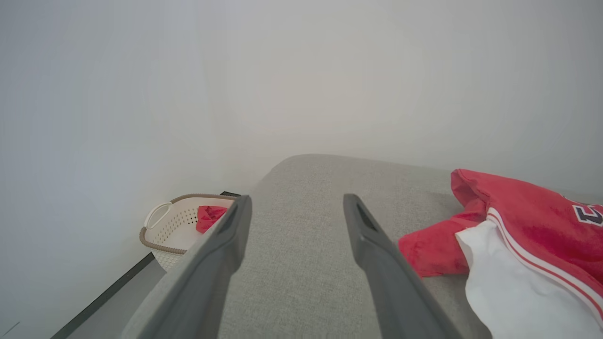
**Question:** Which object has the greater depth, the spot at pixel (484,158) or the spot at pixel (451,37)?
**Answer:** spot at pixel (484,158)

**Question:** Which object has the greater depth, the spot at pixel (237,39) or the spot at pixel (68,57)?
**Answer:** spot at pixel (237,39)

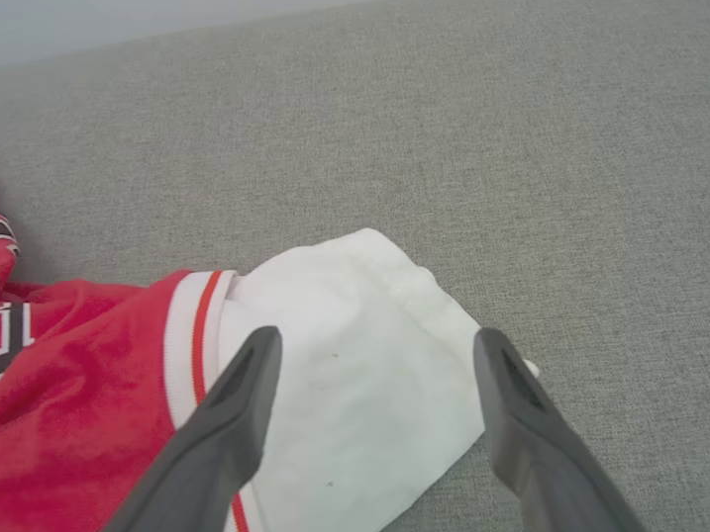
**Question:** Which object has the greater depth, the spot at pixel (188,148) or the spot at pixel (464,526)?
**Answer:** spot at pixel (188,148)

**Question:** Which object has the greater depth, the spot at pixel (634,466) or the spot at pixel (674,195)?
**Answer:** spot at pixel (674,195)

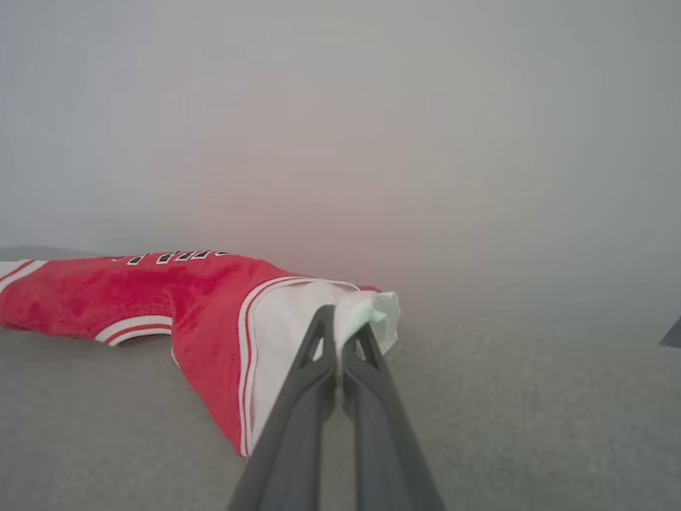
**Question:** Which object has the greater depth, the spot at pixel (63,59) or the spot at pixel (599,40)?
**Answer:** spot at pixel (63,59)

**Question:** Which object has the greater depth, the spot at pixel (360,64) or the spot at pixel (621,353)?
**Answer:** spot at pixel (360,64)

